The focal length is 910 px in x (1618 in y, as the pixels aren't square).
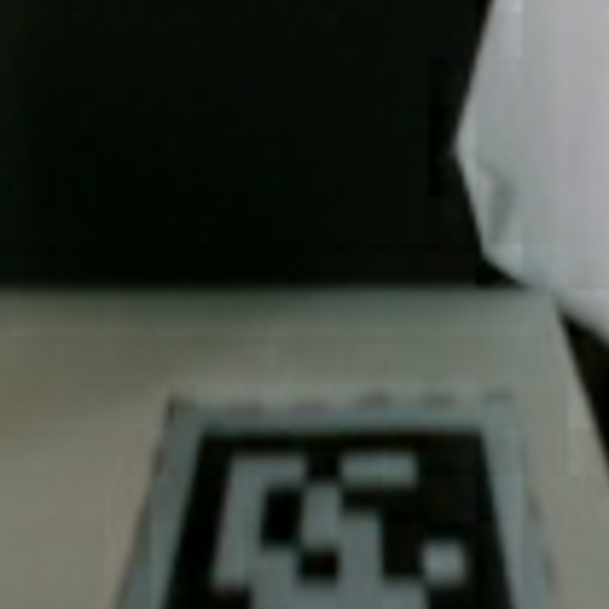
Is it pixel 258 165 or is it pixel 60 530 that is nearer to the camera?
pixel 60 530

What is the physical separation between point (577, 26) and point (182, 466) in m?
0.040

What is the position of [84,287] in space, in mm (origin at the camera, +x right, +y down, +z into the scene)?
(-20, -1, 86)

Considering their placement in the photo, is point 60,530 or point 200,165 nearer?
point 60,530

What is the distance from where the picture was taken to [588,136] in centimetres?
7.9

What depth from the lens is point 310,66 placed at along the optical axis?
0.080 m

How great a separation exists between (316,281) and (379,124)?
0.010 metres

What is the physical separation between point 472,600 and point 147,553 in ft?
0.066

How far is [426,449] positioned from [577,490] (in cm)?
1.1

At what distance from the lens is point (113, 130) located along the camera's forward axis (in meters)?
0.083

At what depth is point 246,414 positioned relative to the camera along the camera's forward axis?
2.70 inches

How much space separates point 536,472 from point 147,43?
4.0cm

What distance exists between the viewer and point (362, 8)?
3.12 inches

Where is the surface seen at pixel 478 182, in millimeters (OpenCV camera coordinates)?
(15, -6, 81)

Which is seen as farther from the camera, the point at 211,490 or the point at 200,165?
the point at 200,165

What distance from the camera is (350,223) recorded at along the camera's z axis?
0.083m

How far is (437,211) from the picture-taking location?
82 millimetres

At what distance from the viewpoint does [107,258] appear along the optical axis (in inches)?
3.35

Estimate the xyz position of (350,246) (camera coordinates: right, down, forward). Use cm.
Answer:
(0.4, -0.3, 8.3)

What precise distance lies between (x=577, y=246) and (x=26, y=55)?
0.049m

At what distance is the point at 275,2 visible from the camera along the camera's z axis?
0.261ft
